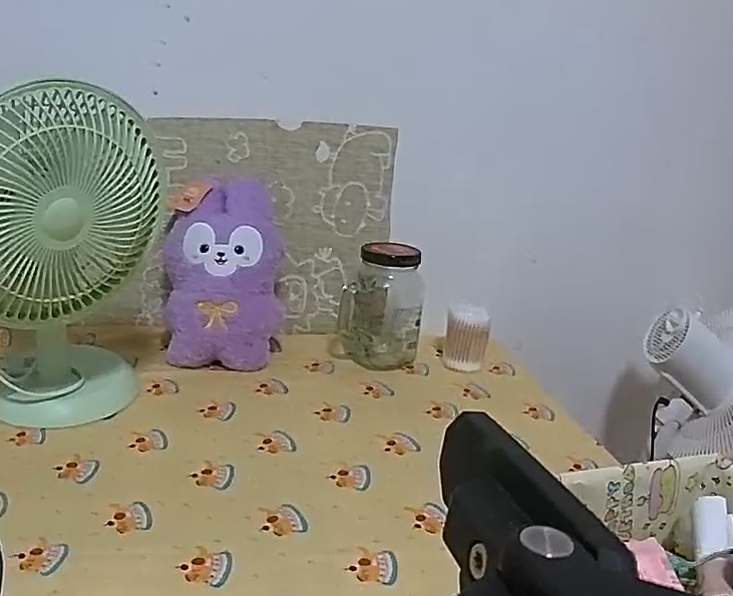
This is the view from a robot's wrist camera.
The point at x=263, y=324 vs the point at x=419, y=185, which is nearer the lens?
The point at x=263, y=324.

the depth at the point at x=266, y=564? A rough figure will do.
0.40 meters.

How far is the point at x=167, y=449 from where the picture was taken? A rough figure will do.
0.52 meters.

Range to the point at x=73, y=112? A rough figure will do.
0.44 meters.

Can you tell how far the point at x=414, y=353 is from the camera? A rough figure will do.
0.76 meters.

Estimate the distance that separates the point at x=73, y=112 and the point at x=419, y=185. A rough figure will do.
0.48 meters.

